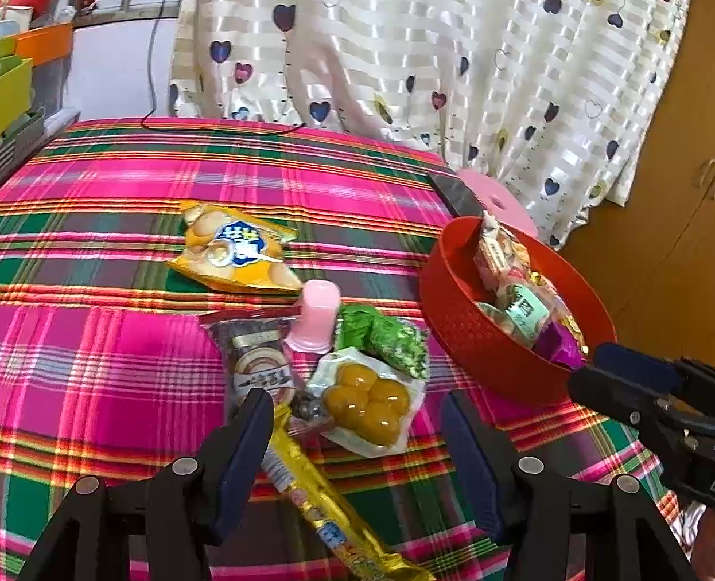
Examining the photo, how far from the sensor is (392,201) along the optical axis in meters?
0.471

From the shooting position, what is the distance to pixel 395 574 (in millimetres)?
133

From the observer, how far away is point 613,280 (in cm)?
86.7

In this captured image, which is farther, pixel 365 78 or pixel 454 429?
pixel 365 78

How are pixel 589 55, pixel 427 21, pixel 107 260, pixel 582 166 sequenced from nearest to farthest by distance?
pixel 107 260
pixel 427 21
pixel 589 55
pixel 582 166

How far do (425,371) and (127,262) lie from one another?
0.255m

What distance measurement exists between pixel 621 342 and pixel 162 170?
45.86 inches

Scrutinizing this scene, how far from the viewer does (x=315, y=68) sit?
0.592 m

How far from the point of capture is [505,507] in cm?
6.3

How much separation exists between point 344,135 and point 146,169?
1.282 ft

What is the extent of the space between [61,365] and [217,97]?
58.1cm

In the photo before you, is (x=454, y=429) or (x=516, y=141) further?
(x=516, y=141)

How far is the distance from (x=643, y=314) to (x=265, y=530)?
1.062m

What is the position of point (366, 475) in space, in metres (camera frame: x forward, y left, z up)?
(0.191, -0.006, -0.110)

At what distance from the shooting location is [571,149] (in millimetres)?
794

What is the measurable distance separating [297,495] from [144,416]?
10.3 centimetres

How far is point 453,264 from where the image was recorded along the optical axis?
37.7 cm

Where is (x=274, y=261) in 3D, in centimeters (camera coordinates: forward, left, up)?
(24.8, 5.9, 2.1)

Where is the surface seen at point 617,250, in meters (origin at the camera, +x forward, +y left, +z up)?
(0.852, -0.786, 0.131)

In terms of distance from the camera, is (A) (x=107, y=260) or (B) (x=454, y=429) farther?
(A) (x=107, y=260)

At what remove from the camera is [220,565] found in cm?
12.7

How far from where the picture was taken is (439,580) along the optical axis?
14.7 centimetres

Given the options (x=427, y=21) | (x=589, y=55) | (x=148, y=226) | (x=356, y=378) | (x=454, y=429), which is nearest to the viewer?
(x=454, y=429)
